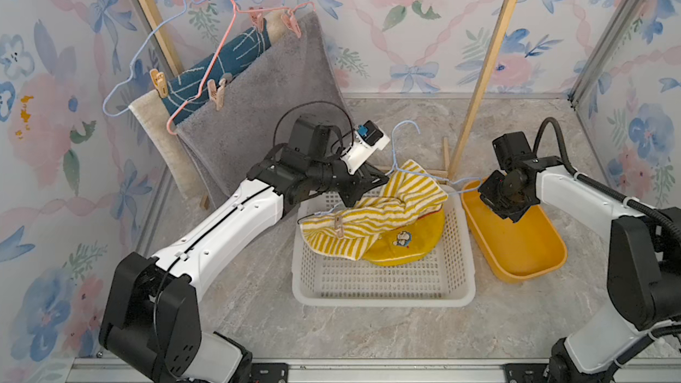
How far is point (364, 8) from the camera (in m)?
1.049
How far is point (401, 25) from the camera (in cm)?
108.6
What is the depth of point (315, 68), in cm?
93.3
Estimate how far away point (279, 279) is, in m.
0.888
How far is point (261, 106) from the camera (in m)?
0.808
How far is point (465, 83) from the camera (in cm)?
124.5
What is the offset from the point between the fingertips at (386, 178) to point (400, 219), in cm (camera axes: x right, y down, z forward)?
3.1, 8.3, 2.1
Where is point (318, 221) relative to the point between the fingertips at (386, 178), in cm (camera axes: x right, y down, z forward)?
-13.2, 8.6, 1.1
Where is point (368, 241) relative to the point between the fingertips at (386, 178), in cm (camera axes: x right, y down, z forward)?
-3.2, 14.0, 7.1
